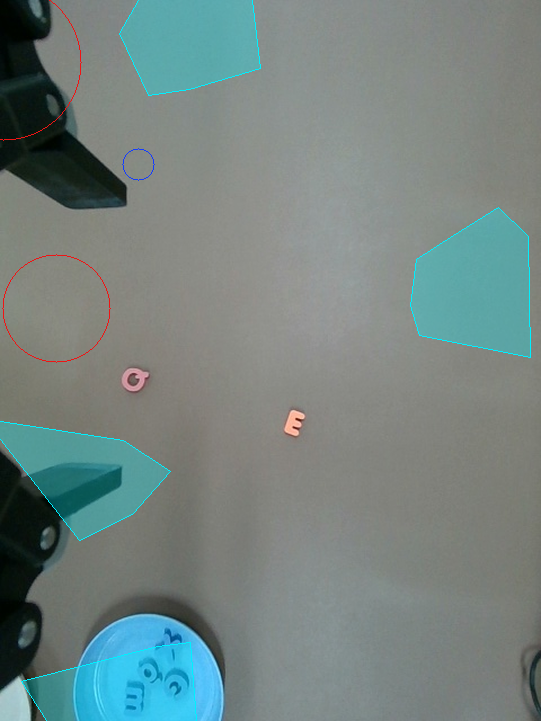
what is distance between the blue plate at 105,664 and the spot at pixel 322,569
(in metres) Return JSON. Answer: {"estimate_m": 0.319}
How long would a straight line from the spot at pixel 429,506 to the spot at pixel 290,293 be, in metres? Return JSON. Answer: {"estimate_m": 0.341}
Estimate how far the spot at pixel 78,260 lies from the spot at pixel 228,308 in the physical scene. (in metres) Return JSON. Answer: {"estimate_m": 0.235}
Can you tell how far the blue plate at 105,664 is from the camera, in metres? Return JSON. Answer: {"estimate_m": 0.580}
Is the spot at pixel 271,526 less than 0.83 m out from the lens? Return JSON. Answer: {"estimate": true}
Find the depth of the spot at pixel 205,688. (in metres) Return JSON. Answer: {"estimate_m": 0.568}
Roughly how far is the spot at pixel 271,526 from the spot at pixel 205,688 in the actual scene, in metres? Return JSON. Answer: {"estimate_m": 0.226}
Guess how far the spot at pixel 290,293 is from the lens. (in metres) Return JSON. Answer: {"estimate_m": 0.609}
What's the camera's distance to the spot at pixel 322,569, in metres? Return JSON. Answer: {"estimate_m": 0.575}
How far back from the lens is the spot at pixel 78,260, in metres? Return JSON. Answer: {"estimate_m": 0.637}
